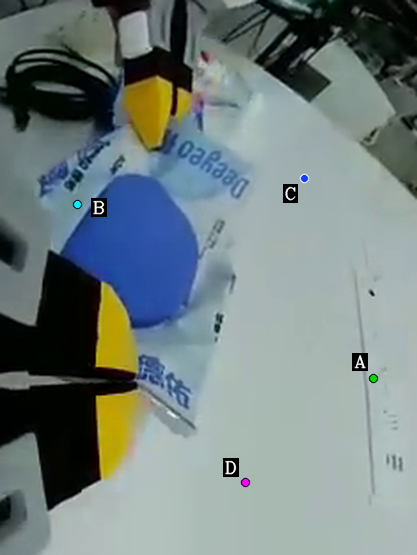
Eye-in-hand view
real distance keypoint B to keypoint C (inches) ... 13.6
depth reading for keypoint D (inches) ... 7.6
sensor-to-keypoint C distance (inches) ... 18.8
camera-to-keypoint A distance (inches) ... 12.5
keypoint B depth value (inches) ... 8.1
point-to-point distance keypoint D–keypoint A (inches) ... 7.3
